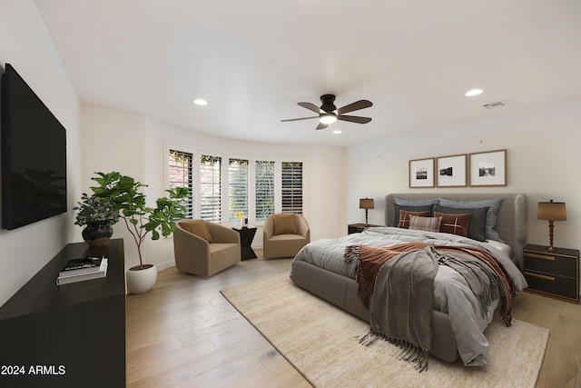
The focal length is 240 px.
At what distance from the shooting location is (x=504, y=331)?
230cm

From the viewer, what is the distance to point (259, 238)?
5.89 metres

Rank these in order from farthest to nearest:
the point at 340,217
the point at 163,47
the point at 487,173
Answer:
the point at 340,217 → the point at 487,173 → the point at 163,47

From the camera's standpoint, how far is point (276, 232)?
17.0ft

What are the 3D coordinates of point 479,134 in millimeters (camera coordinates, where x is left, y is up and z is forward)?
(-3128, 990, 3971)

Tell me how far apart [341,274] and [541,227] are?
3033mm

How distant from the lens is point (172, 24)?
1.78 m

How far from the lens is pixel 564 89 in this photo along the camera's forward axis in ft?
9.31

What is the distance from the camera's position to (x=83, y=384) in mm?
1089

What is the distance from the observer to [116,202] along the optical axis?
2684 millimetres

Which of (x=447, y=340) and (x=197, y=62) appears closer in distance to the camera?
(x=447, y=340)

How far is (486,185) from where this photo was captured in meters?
3.90

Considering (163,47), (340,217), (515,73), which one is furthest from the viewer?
(340,217)

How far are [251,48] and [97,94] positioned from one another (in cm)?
231

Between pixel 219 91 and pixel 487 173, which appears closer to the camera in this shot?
pixel 219 91

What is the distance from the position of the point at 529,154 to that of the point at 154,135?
581cm

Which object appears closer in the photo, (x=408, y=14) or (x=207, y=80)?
(x=408, y=14)

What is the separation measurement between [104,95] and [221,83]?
1.62 m

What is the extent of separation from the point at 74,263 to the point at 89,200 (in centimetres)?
101

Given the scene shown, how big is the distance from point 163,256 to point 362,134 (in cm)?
445

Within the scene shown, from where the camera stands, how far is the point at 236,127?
4461mm

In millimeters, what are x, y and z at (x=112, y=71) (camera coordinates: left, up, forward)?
(1817, 1248, 2447)

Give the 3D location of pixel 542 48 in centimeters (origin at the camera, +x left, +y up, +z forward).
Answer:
(-215, 124, 205)
